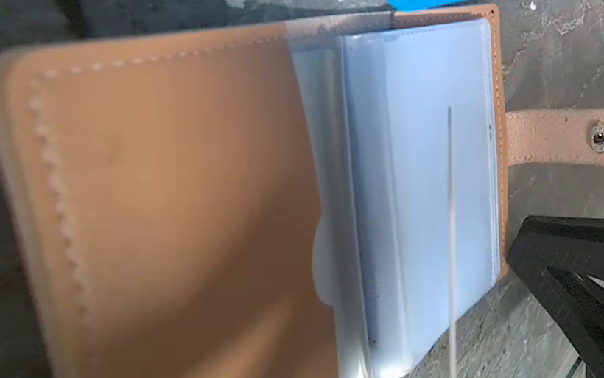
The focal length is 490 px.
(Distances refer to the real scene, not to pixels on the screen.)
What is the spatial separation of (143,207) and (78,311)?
0.014 meters

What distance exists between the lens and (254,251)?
3.92 inches

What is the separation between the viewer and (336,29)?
0.125 meters

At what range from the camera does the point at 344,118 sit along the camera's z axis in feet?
0.417

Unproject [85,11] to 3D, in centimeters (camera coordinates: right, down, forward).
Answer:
(-3.5, -2.9, 9.7)

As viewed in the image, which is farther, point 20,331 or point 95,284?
point 20,331

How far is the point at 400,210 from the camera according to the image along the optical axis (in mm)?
139

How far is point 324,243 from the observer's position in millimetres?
124

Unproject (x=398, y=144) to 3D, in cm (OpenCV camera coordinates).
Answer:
(2.7, -1.2, 13.5)

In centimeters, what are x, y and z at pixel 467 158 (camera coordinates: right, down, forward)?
(5.5, -1.0, 15.8)

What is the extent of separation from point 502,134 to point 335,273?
9.0 cm

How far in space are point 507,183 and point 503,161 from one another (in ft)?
0.072

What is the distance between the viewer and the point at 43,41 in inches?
3.73

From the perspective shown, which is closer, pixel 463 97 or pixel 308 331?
pixel 308 331

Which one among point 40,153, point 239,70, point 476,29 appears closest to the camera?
point 40,153

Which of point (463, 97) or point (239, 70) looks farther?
point (463, 97)

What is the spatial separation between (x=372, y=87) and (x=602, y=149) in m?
0.103

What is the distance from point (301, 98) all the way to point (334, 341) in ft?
0.187

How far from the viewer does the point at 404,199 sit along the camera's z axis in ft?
0.459

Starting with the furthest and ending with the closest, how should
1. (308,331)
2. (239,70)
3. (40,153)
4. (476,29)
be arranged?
(476,29) > (308,331) > (239,70) > (40,153)

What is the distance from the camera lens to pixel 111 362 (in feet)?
0.252

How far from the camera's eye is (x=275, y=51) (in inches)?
4.05

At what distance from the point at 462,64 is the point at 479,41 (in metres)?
0.012
